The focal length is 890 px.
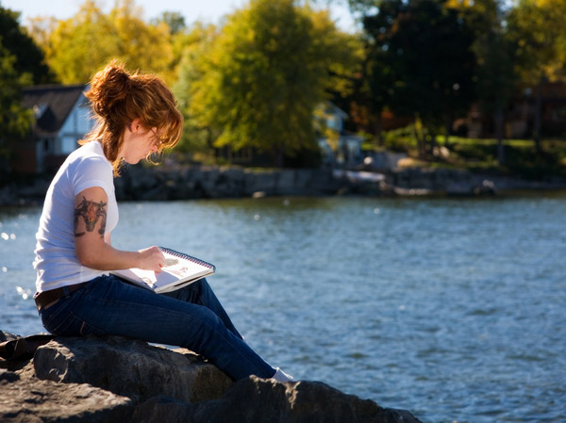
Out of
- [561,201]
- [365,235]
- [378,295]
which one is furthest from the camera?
[561,201]

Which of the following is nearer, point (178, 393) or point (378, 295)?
point (178, 393)

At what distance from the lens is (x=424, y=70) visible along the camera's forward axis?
69500 millimetres

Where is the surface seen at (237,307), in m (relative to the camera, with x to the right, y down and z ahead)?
(-0.90, 1.89, 17.36)

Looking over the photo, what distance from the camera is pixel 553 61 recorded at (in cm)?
7138

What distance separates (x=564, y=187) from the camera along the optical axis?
66.9 meters

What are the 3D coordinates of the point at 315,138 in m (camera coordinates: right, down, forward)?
(2.22, -4.95, 60.38)

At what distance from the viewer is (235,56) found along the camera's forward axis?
192ft

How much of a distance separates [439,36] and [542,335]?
193 ft

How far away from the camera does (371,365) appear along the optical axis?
41.4 feet

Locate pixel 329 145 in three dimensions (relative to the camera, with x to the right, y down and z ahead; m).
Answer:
(3.52, -4.97, 66.62)

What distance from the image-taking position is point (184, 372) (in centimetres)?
484

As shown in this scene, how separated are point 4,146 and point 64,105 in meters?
7.73

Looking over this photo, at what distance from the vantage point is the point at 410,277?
22016mm

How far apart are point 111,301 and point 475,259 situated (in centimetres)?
2201

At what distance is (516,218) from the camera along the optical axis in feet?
133

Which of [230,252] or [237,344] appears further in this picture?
[230,252]

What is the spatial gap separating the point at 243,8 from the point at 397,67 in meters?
15.1

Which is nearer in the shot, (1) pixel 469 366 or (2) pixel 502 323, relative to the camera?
(1) pixel 469 366

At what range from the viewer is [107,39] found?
6956 centimetres

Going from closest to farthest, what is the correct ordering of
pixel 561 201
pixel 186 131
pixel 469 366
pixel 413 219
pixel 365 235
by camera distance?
pixel 469 366 → pixel 365 235 → pixel 413 219 → pixel 561 201 → pixel 186 131

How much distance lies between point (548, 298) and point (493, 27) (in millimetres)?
55607

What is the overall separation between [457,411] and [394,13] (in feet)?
210
